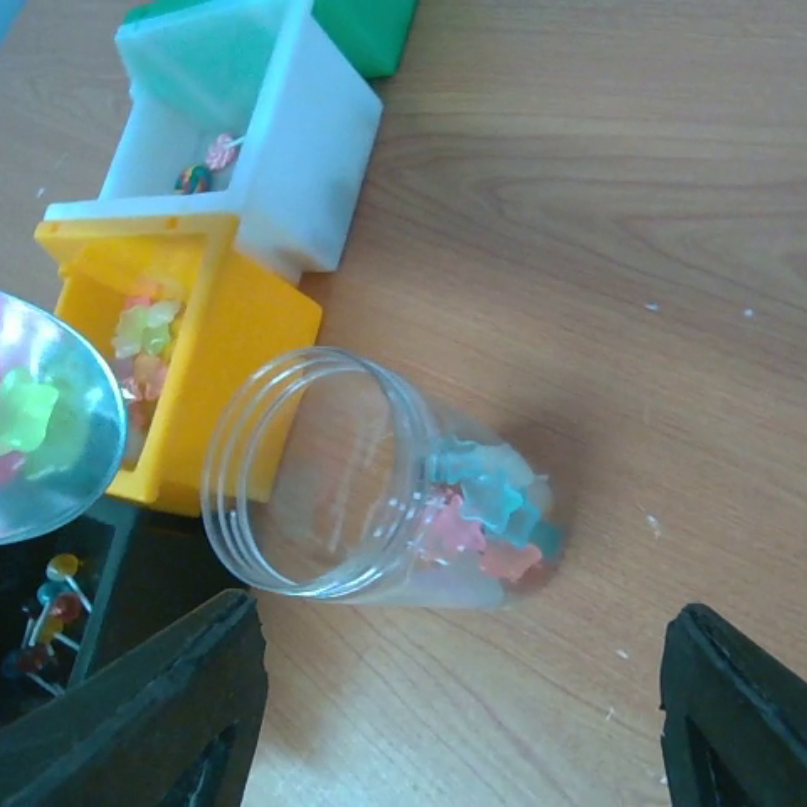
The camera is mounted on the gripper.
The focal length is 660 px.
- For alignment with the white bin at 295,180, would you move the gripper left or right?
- Left.
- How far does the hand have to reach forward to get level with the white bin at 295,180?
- 9.5 in.
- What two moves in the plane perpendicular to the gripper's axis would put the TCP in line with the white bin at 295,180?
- 3.2 in left and 1.3 in up.
